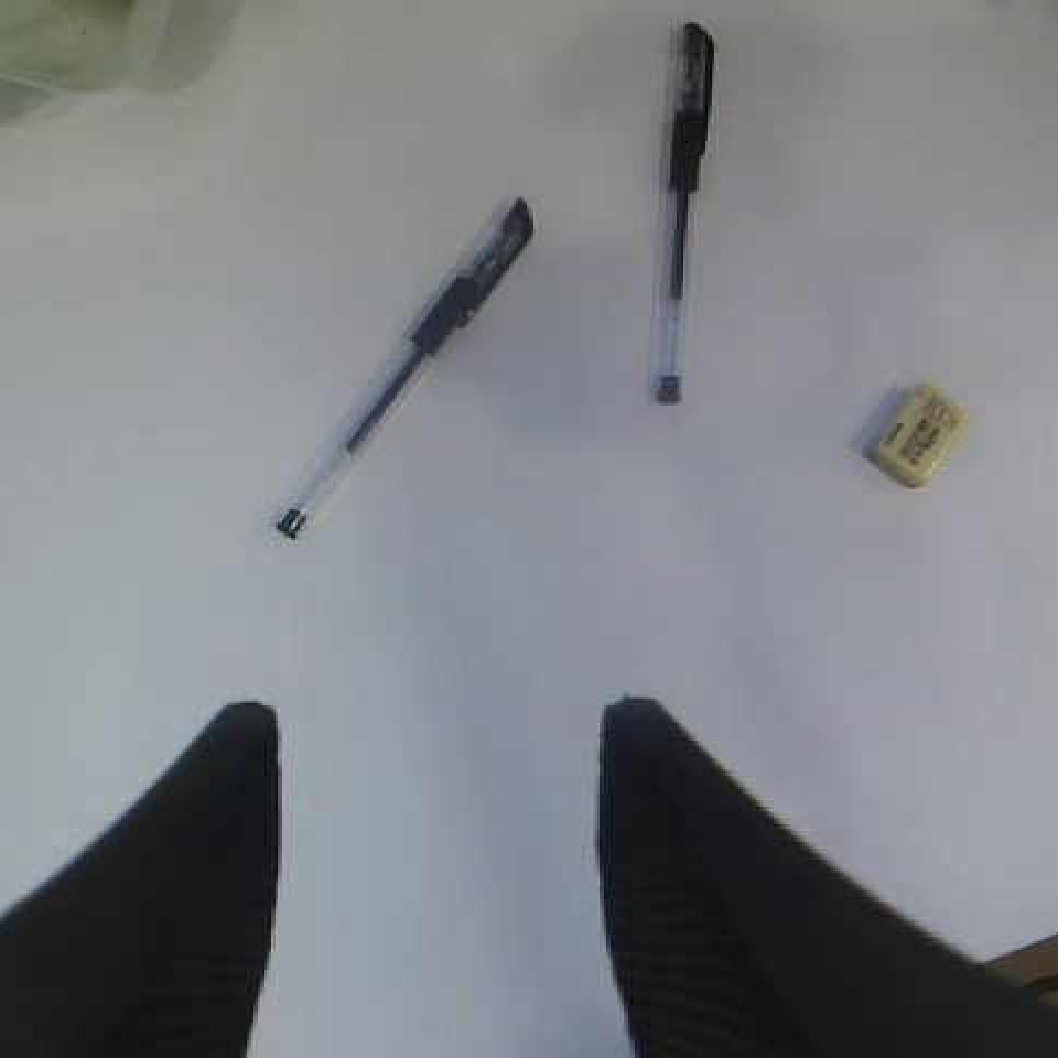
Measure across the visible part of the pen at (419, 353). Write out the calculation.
Physical size: about 15.0 cm
Edges: (286, 536), (527, 208)
Size in pixels = sqrt((527 - 286)^2 + (536 - 208)^2) = 407 px
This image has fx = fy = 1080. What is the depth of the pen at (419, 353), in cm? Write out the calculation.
Depth = focal length * physical size / size in pixels = 1080 * 15.0 / 407 = 39.8 cm
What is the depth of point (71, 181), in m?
0.39
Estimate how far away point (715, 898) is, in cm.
8.0
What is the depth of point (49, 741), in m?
0.35
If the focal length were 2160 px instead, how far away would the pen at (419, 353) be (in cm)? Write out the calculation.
Depth = focal length * physical size / size in pixels = 2160 * 15.0 / 407 = 79.6 cm
